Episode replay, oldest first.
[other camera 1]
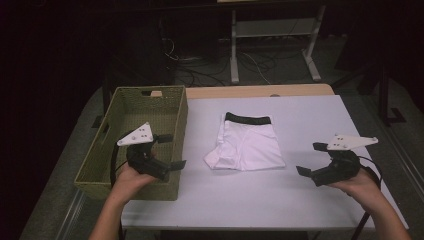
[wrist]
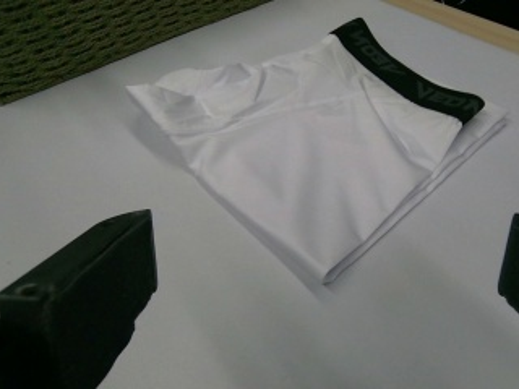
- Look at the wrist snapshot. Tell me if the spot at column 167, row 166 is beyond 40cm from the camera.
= No.
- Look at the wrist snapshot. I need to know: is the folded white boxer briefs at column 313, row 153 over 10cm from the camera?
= Yes.
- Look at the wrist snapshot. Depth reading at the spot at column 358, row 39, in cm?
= 33.5
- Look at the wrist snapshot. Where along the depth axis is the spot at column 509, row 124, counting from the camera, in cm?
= 27.2
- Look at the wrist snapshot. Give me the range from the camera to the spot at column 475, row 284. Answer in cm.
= 19.1
